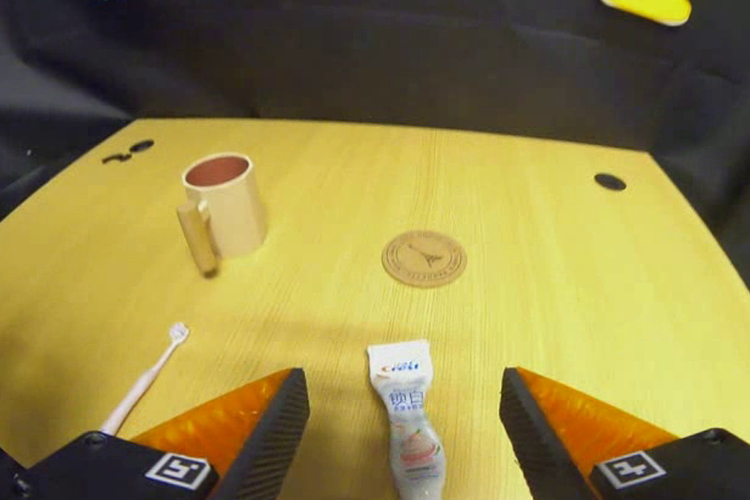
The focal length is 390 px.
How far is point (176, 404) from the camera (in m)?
0.241
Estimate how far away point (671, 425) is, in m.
0.222
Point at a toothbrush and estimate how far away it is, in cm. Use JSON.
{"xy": [181, 331], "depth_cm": 29.9}
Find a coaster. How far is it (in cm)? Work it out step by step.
Pixel: (425, 254)
Edge pixels: (382, 259), (465, 259)
Size in pixels = 465 − 382 = 83 px
Real size ≈ 8.9 cm
Depth = focal length × real size ÷ size in pixels = 390 × 8.9 ÷ 83 = 41.8 cm
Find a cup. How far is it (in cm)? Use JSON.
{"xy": [223, 211], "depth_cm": 36.3}
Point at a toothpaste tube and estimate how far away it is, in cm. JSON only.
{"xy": [396, 361], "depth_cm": 28.6}
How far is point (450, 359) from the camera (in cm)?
30.3
